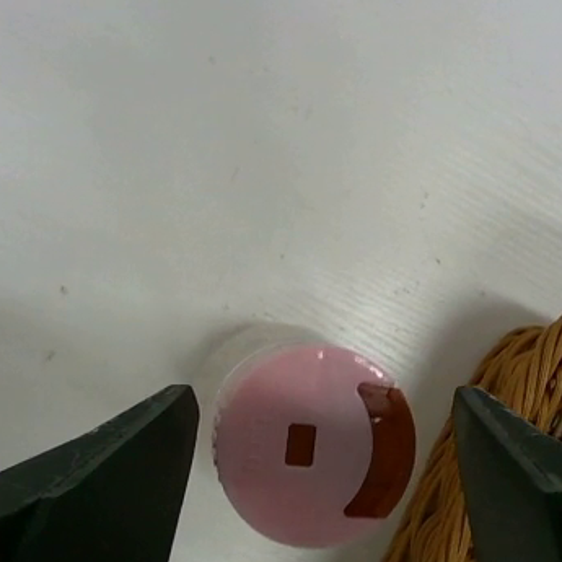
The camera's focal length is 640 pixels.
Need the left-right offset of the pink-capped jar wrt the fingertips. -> Left by 0.2cm
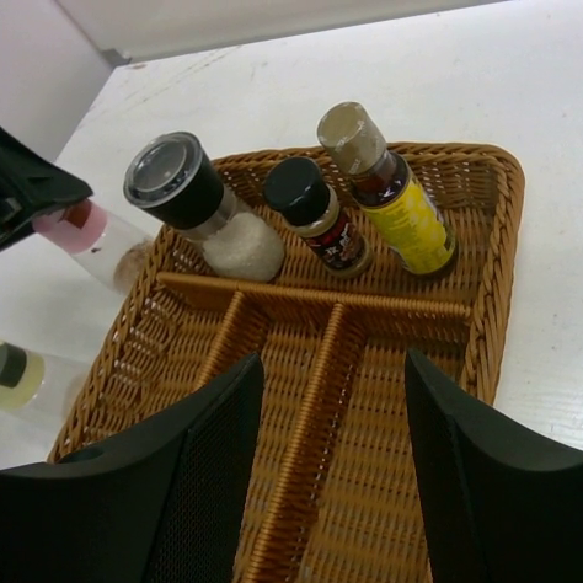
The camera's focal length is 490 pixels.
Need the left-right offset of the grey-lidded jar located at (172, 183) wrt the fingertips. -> Left by 10.8cm
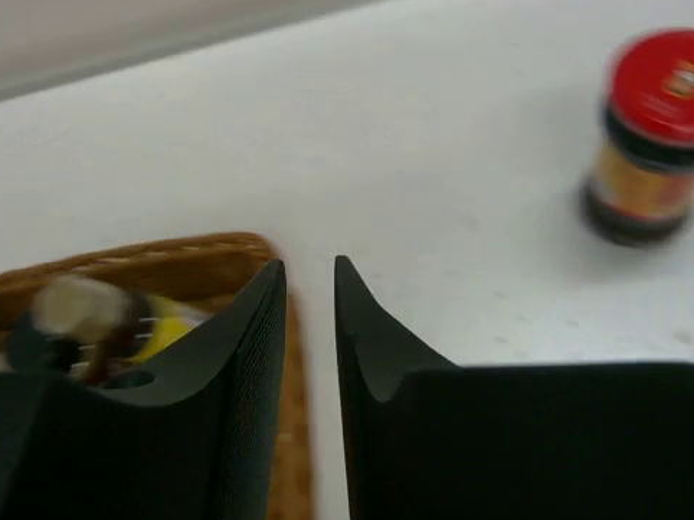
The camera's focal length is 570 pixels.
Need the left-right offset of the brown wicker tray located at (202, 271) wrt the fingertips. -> Left by 8.1cm
